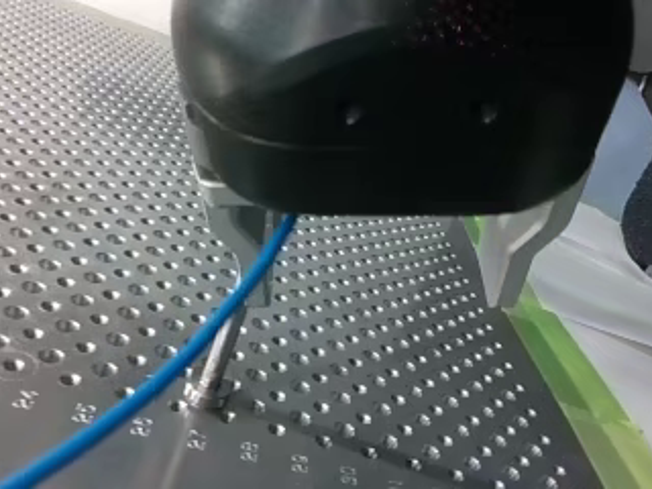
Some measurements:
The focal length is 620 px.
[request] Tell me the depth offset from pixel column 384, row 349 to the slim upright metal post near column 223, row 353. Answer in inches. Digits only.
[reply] -3.8
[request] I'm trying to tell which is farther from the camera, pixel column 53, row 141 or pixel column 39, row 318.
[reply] pixel column 53, row 141
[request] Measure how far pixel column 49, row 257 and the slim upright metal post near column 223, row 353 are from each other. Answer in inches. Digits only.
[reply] 4.3
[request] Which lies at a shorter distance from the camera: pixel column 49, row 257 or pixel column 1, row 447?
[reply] pixel column 1, row 447
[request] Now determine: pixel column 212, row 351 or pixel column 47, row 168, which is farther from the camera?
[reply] pixel column 47, row 168
